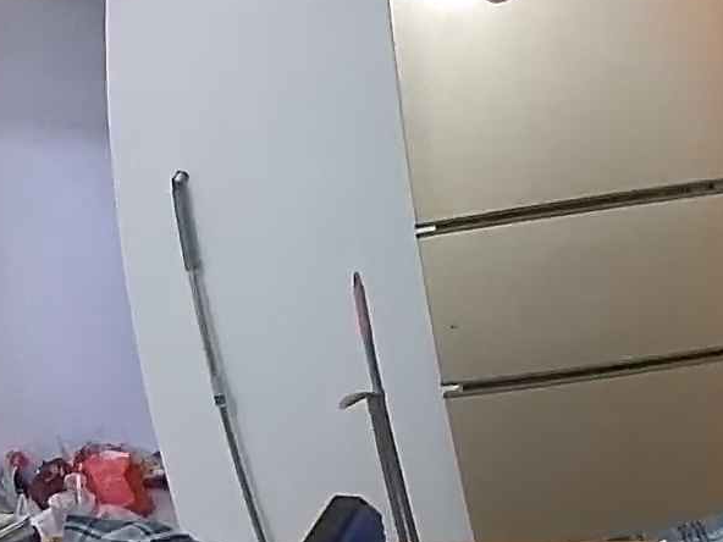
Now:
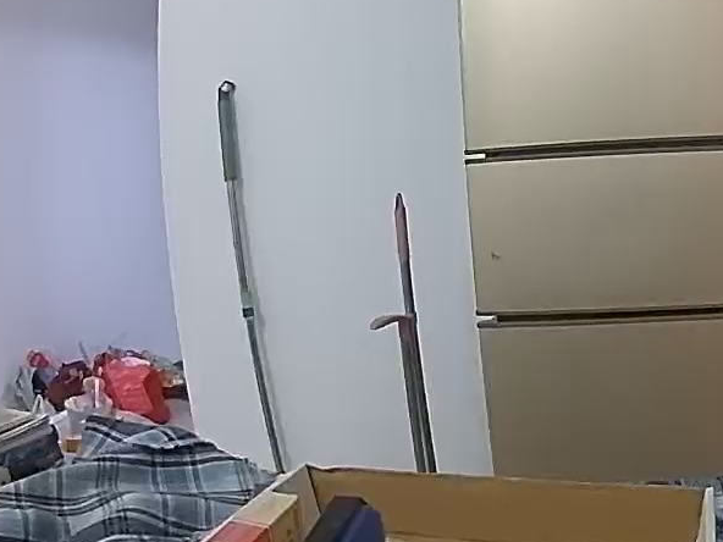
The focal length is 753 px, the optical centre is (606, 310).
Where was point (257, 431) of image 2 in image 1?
[239, 515]
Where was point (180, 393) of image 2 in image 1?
[161, 484]
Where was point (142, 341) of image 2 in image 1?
[118, 433]
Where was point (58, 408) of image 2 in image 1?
[41, 506]
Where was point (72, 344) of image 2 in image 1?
[50, 441]
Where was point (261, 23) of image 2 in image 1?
[209, 111]
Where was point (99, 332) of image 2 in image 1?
[76, 428]
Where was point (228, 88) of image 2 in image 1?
[182, 177]
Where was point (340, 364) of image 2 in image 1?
[315, 444]
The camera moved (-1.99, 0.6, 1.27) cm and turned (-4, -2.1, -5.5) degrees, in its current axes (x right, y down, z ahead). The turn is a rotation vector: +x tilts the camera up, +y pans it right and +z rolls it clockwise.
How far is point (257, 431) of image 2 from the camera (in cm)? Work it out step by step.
Same point in image 1: (239, 515)
Lens distortion: too large to triangulate
Estimated depth ~ 176.5 cm
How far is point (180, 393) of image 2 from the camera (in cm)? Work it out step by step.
Same point in image 1: (161, 484)
Lens distortion: too large to triangulate
Estimated depth ~ 308.9 cm
